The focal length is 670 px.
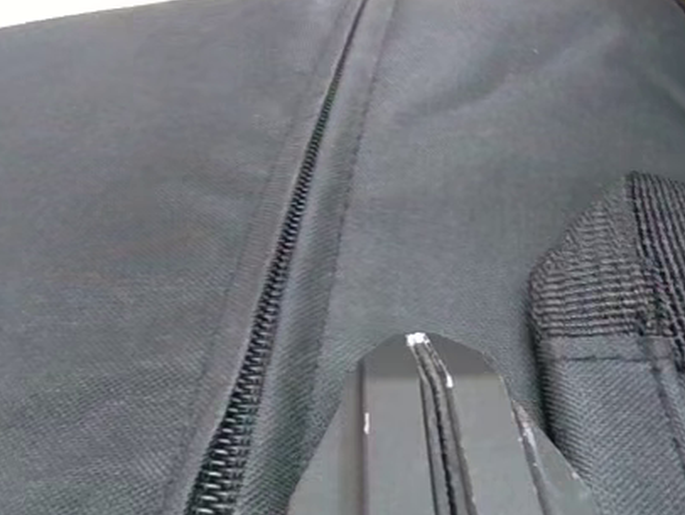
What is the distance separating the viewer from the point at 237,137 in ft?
0.507

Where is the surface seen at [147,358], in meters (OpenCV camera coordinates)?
(-0.033, 0.017, 0.112)

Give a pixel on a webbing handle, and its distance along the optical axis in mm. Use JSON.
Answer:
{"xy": [662, 284], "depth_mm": 104}

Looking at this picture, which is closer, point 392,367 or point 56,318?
point 392,367

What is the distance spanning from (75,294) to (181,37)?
0.311 feet

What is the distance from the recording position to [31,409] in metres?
0.110

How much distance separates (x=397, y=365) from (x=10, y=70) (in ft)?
0.571

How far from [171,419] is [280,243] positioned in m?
0.038

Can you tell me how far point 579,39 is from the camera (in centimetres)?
16.4

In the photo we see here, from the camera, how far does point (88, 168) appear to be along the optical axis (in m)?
0.158

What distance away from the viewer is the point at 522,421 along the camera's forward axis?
0.241 ft

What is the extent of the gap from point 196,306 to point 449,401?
59 mm

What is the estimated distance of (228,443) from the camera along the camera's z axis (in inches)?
3.61

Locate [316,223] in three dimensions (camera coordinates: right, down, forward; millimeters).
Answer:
(-5, -6, 126)

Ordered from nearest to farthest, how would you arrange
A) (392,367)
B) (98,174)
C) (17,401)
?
(392,367), (17,401), (98,174)

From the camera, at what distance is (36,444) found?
0.340ft

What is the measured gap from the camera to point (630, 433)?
0.090 meters

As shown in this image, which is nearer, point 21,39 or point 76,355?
point 76,355
